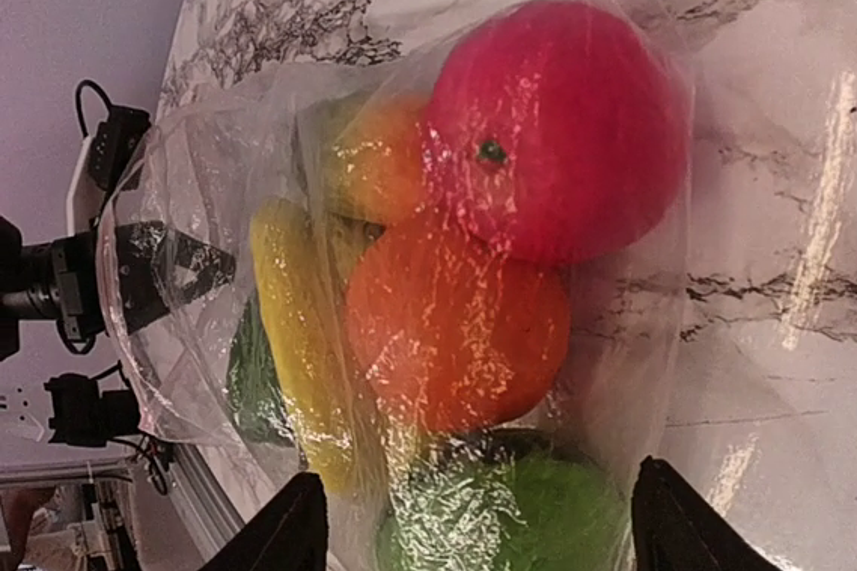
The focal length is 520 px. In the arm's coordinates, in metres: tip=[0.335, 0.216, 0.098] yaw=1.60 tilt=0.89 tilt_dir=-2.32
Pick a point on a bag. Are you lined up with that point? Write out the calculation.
Bag: pixel (449, 223)
Where the gripper would land if lowered straight down: (641, 416)
Error right in the image ≈ -0.026 m
Error up in the image ≈ 0.059 m
Image right, in the arm's axes = (cos(yaw), sin(yaw)) = (cos(1.60), sin(1.60)) = (-0.029, 1.000)
Image up, in the arm's axes = (-sin(yaw), cos(yaw)) = (-1.000, -0.029)
Move = error right * image right + error up * image up = -0.026 * (-0.029, 1.000) + 0.059 * (-1.000, -0.029) = (-0.058, -0.028) m
Goal = tip + move = (0.335, 0.216) + (-0.058, -0.028) = (0.277, 0.188) m
Length of the move = sqrt((-0.058)^2 + (-0.028)^2) = 0.064 m
Lined up (within 0.02 m)? 0.064 >= 0.02, so no
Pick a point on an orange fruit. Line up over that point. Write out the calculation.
Orange fruit: pixel (457, 326)
Where the gripper would land if lowered straight down: (641, 416)
Error right in the image ≈ -0.026 m
Error up in the image ≈ 0.033 m
Image right, in the arm's axes = (cos(yaw), sin(yaw)) = (cos(1.60), sin(1.60)) = (-0.029, 1.000)
Image up, in the arm's axes = (-sin(yaw), cos(yaw)) = (-1.000, -0.029)
Move = error right * image right + error up * image up = -0.026 * (-0.029, 1.000) + 0.033 * (-1.000, -0.029) = (-0.032, -0.027) m
Goal = tip + move = (0.335, 0.216) + (-0.032, -0.027) = (0.303, 0.189) m
Length of the move = sqrt((-0.032)^2 + (-0.027)^2) = 0.042 m
Lined up already (within 0.02 m)? 0.042 >= 0.02, so no
